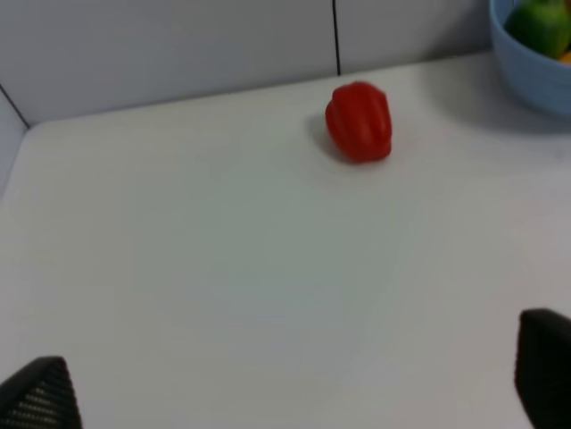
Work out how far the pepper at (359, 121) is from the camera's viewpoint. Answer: 53.6 centimetres
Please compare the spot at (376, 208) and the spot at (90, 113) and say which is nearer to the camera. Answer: the spot at (376, 208)
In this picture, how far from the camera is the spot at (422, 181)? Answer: 54.1 centimetres
